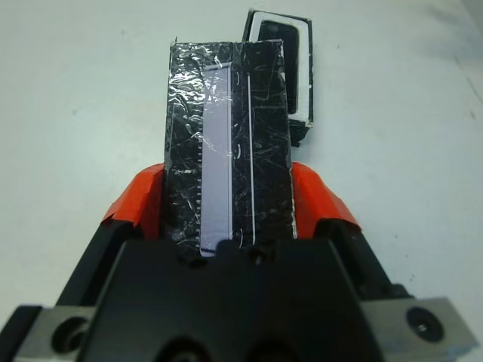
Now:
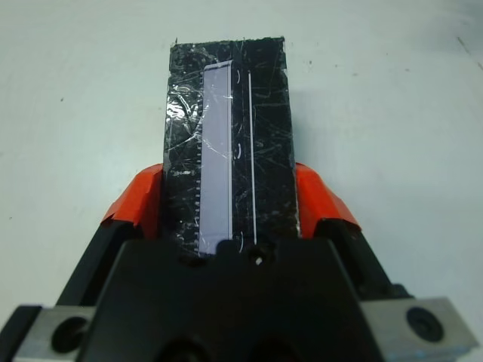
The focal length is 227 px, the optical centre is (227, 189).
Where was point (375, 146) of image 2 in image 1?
[376, 114]
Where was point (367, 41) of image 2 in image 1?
[384, 42]
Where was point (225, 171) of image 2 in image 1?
moved
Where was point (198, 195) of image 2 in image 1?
moved
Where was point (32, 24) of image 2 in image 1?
out of view
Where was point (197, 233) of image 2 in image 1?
moved
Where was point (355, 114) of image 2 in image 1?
[365, 89]
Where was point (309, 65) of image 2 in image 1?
[336, 49]
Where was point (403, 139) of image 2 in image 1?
[397, 113]
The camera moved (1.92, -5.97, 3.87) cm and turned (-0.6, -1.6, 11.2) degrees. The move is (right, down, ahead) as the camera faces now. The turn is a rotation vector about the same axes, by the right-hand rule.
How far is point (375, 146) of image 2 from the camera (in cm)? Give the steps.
Same point in image 1: (376, 114)
Lens distortion: small
With the camera's turn undone = (376, 114) rotated by (0.6, 1.6, -11.2) degrees = (368, 81)
Parallax in y = 81 - 146 = -65 px
Pixels from centre = 81 - 189 = -108 px
Depth = (focal length * move down - pixels from centre * move ahead) / parallax = (227 * (-5.97) - (-108) * 3.87) / (-65) = (-1355.19 - (-417.96)) / (-65) = -937.23 / (-65) = 14.4 cm
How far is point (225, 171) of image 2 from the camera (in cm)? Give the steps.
Same point in image 1: it moved, so can't triangulate
Depth ~ 10.6 cm
